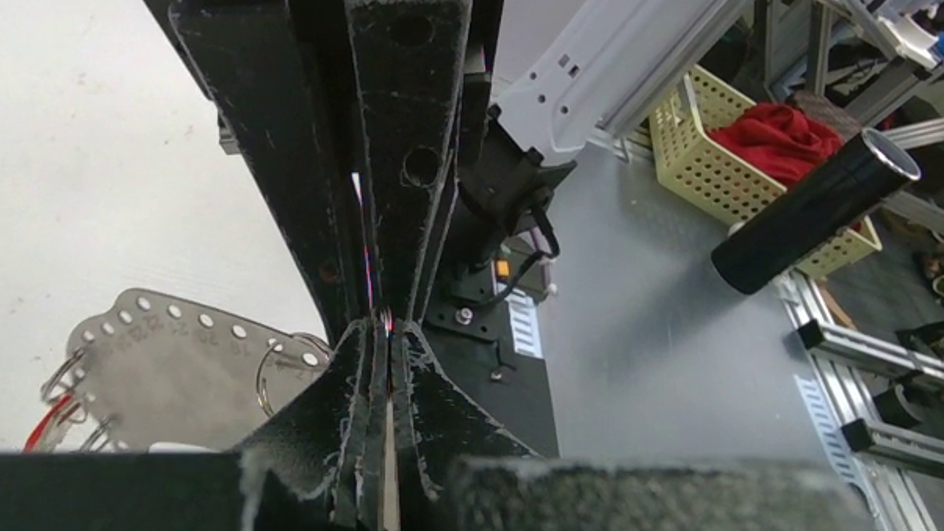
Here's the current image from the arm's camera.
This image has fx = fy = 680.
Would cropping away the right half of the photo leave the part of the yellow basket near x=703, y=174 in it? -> no
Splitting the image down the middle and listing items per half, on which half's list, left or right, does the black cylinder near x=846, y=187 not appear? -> left
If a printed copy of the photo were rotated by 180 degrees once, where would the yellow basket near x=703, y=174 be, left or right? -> left
